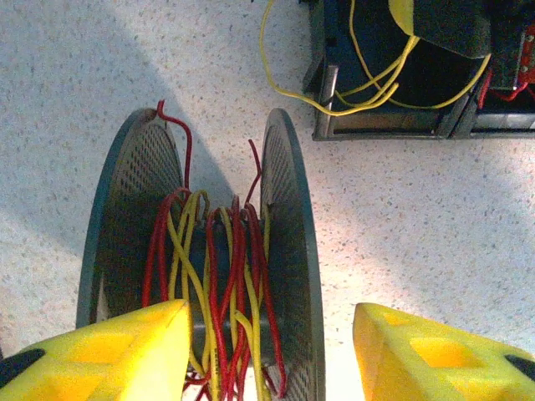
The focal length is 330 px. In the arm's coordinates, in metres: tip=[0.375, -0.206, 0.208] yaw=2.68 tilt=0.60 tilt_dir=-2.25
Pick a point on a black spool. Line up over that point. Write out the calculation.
Black spool: pixel (290, 251)
Spot straight below the gripper: (258, 295)
Error right in the picture: about 0.009 m
Error up in the picture: about 0.018 m
Picture right, in the arm's axes = (cos(yaw), sin(yaw)) = (cos(2.68), sin(2.68)) = (-0.895, 0.445)
Picture up, in the arm's axes = (-sin(yaw), cos(yaw)) = (-0.445, -0.895)
Move = error right * picture right + error up * picture up = 0.009 * (-0.895, 0.445) + 0.018 * (-0.445, -0.895) = (-0.016, -0.012) m
Target = tip + move = (0.375, -0.206) + (-0.016, -0.012) = (0.359, -0.218) m
Distance to move = sqrt((-0.016)^2 + (-0.012)^2) = 0.02000 m
Lined up before the move (within 0.02 m)? 0.02000 >= 0.02, so no
